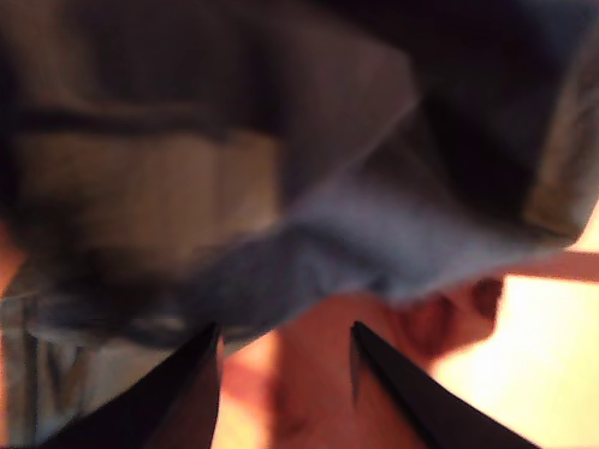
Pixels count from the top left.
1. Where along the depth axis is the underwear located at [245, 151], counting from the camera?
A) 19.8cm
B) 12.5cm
A)
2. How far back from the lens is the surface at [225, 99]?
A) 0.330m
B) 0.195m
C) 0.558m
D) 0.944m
B)
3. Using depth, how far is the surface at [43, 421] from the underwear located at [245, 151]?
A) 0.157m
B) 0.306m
A)
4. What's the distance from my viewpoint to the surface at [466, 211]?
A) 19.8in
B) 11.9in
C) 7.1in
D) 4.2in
C)
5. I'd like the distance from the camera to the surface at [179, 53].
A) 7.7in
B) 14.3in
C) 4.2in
A)
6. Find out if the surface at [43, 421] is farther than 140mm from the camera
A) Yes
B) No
A)
